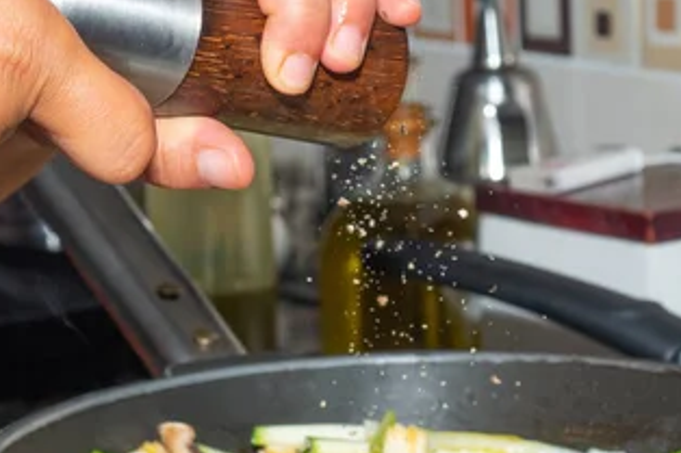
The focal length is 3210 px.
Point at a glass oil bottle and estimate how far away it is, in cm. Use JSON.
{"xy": [384, 219], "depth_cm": 149.3}
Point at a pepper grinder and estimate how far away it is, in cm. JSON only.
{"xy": [207, 42], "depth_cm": 102.3}
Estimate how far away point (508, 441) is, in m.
1.175
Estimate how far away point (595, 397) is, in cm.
117.4
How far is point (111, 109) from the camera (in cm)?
98.3
